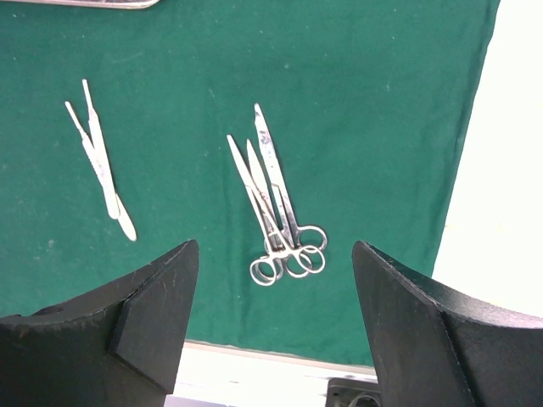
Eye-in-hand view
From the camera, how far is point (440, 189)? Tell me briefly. It's 254 mm away.
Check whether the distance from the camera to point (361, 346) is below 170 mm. No
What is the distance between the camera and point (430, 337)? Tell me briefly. 76 mm, roughly.
